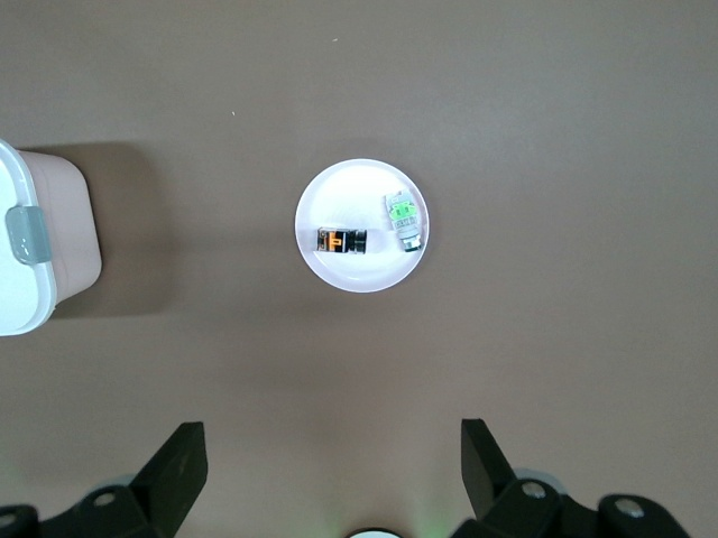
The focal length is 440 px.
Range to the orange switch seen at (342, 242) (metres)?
Looks like 0.584 metres.
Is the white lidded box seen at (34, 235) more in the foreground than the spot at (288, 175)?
yes
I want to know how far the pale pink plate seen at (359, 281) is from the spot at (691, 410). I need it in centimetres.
Approximately 53.1 centimetres.
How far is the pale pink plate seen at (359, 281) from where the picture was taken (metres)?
It's about 0.623 metres away.
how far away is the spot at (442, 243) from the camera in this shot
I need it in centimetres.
Around 61.3 centimetres.
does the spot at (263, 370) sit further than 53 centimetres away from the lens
yes
